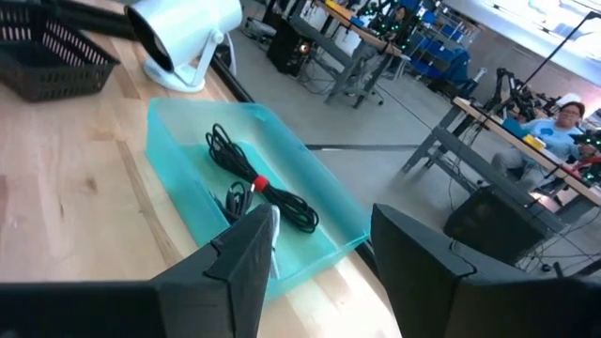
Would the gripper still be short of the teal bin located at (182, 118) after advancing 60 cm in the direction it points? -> No.
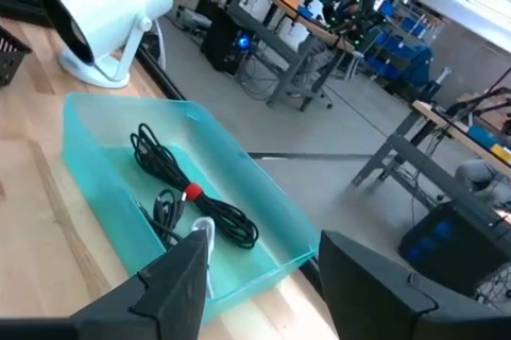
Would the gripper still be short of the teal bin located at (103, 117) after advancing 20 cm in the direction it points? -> Yes.
